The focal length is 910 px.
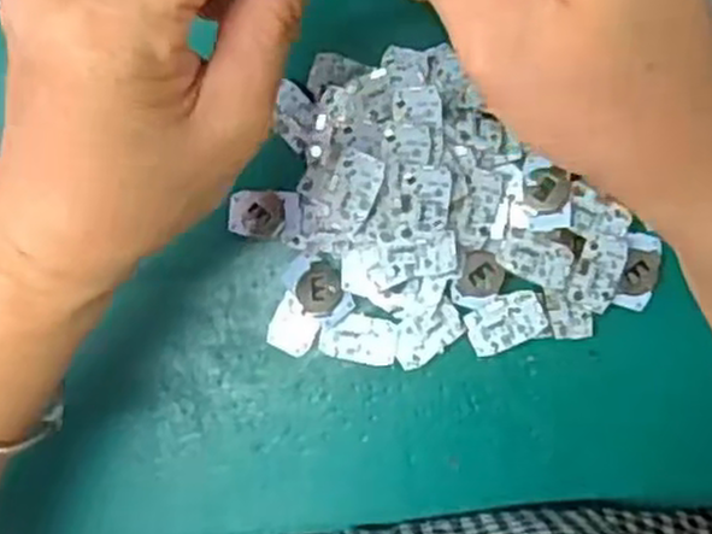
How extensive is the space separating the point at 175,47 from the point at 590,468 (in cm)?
24.6

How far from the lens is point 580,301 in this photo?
35.9 centimetres

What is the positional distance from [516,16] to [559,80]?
0.018 m

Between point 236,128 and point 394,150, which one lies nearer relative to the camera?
point 236,128

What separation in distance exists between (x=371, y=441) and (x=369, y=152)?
115 mm

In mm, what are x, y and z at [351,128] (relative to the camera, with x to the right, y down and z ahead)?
(-2, -52, 338)

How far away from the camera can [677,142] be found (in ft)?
0.717

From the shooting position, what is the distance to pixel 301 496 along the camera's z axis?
1.213 ft

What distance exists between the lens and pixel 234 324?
0.371 metres

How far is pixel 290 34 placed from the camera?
0.780 feet

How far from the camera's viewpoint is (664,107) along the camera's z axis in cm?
21.4

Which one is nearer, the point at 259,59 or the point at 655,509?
the point at 259,59

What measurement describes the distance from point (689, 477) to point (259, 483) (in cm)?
17.0

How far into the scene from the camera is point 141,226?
242 mm

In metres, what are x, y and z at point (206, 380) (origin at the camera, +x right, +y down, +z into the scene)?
(-0.060, 0.045, 0.372)

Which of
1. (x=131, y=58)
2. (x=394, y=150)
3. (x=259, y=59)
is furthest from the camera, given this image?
(x=394, y=150)

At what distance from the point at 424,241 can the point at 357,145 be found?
1.72 inches

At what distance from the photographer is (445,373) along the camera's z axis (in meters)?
0.366

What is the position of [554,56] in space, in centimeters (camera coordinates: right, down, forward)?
(4.7, -5.0, 21.1)

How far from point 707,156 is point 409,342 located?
6.52 inches

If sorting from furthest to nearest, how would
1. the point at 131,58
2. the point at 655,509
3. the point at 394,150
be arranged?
the point at 655,509
the point at 394,150
the point at 131,58

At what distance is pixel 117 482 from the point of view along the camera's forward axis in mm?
369
